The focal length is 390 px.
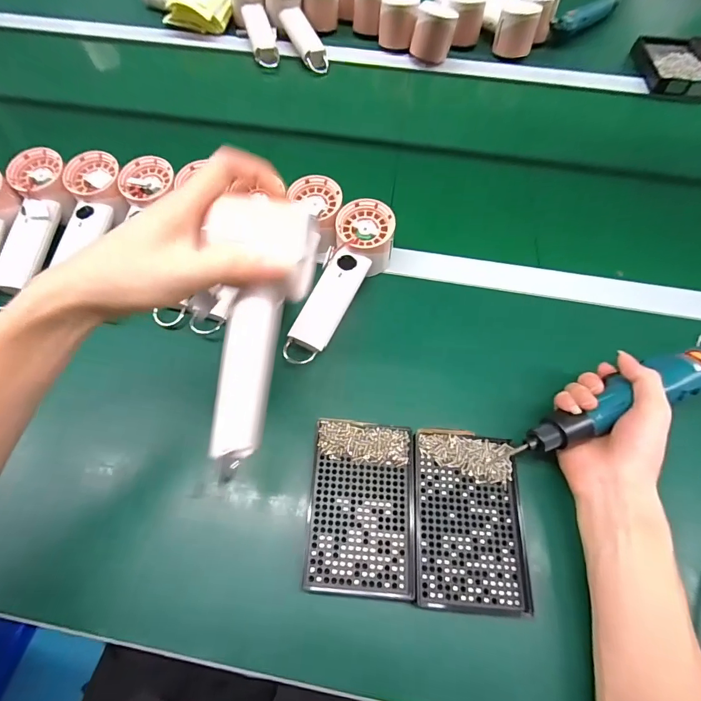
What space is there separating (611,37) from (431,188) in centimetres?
57.8

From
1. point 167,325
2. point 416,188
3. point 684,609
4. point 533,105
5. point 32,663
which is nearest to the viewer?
point 684,609

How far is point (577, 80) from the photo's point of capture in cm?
67.4

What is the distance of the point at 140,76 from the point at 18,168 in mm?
539

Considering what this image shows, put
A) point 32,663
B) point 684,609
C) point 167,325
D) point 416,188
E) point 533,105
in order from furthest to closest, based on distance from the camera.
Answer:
point 32,663, point 533,105, point 416,188, point 167,325, point 684,609

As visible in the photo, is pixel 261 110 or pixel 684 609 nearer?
pixel 684 609

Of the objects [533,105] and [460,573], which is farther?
[533,105]

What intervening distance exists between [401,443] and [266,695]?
0.285 m

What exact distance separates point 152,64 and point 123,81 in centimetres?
18.8

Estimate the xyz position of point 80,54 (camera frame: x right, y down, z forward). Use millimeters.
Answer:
(-588, -641, 842)

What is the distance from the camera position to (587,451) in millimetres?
330

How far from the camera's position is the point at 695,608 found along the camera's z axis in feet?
1.093

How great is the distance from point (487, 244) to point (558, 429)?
0.321 metres

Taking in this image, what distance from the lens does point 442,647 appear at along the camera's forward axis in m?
0.371

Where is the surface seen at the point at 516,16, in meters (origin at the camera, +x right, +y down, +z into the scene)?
(0.267, -0.542, 0.666)

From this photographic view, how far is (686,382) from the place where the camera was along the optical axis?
1.148 ft

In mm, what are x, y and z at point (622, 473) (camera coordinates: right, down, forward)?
(204, 93, 306)

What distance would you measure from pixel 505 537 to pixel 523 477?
6.8 cm

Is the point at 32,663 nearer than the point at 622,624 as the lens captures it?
No

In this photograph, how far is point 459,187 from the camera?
22.65 inches

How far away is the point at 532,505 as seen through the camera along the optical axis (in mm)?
364

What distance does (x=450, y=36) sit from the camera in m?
0.671

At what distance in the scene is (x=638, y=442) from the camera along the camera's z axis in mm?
310
